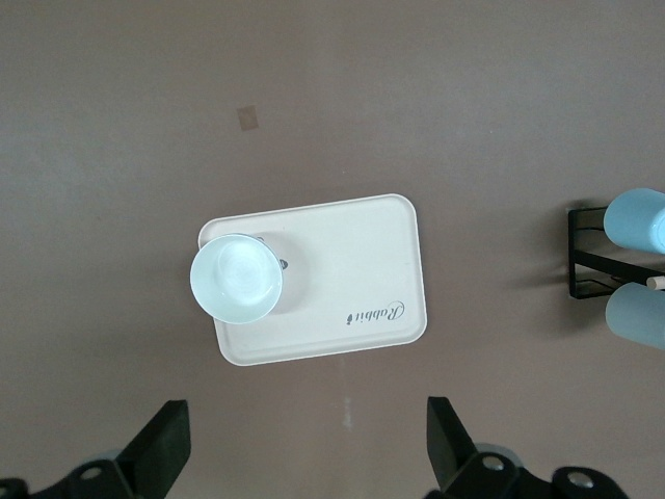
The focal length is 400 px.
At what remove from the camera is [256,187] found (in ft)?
1.841

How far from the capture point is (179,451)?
14.1cm

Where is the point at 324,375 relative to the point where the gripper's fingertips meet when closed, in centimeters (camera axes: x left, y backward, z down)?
(0.7, -44.6, 12.2)

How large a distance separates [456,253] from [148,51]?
1.652 ft

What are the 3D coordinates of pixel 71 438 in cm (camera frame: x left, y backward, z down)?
(41.2, -62.2, 28.7)

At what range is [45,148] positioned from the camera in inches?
21.57

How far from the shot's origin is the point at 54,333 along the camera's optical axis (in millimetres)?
592

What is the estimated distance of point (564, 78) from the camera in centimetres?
54.3

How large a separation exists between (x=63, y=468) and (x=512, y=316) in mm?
736

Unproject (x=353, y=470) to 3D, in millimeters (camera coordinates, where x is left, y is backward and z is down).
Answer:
(-29, -640, 346)

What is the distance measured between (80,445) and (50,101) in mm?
513

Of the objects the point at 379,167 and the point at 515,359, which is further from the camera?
the point at 515,359

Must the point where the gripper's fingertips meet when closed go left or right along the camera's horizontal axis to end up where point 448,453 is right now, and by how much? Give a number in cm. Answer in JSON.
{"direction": "right", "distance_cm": 4.4}

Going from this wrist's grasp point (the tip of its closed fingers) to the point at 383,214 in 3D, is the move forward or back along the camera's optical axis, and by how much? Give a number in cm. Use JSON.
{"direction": "forward", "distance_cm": 40.4}

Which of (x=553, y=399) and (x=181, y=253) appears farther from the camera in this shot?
(x=553, y=399)

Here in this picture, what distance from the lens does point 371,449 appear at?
63.4 cm

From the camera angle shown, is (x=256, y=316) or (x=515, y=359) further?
(x=515, y=359)

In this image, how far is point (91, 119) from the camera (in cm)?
54.2

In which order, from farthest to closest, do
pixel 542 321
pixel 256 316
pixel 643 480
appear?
1. pixel 643 480
2. pixel 542 321
3. pixel 256 316

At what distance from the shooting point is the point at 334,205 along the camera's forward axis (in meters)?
0.565

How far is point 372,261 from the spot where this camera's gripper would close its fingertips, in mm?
423

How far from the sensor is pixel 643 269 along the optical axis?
44.3cm

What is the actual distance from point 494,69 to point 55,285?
2.260ft

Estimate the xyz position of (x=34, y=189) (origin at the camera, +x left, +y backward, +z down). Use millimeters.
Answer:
(420, -557, -90)

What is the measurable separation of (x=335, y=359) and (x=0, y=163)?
0.543 m

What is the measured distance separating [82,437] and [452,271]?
2.042 ft

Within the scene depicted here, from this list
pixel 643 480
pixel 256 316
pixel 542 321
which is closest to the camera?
pixel 256 316
